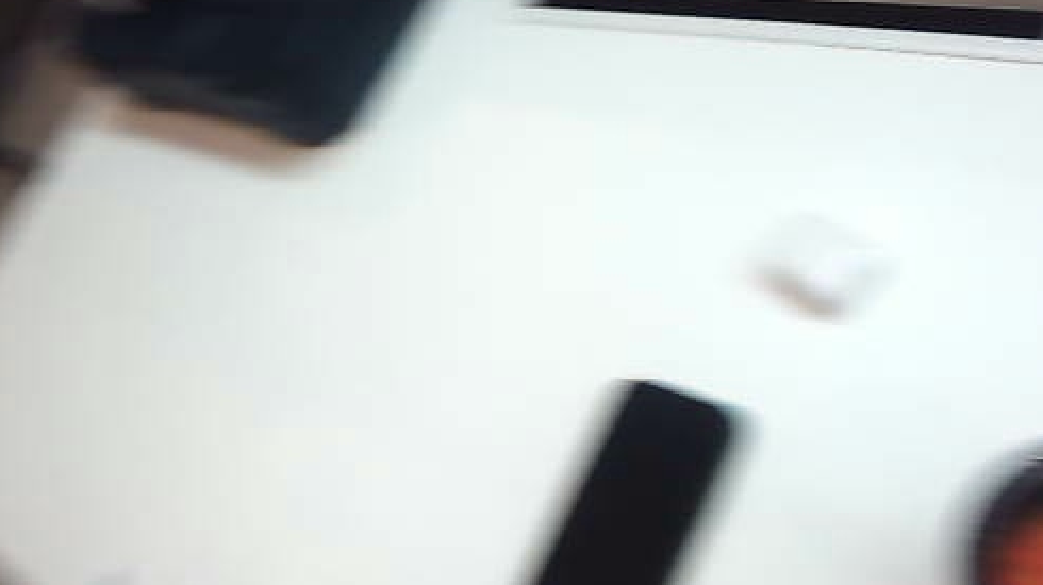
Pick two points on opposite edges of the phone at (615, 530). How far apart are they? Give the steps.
True span ≈ 6.5 cm
Edge pixels: (571, 510), (676, 557)
Apparent span = √((676 - 571)² + (557 - 510)²) = 115 px
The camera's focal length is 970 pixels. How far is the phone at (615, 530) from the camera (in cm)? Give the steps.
Distance = focal length × true span / apparent span = 970 × 6.5 / 115 = 54.8 cm
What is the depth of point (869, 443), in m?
0.484
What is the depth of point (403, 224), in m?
0.720
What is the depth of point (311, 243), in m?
0.764
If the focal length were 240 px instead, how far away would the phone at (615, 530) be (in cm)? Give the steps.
Distance = focal length × true span / apparent span = 240 × 6.5 / 115 = 13.6 cm
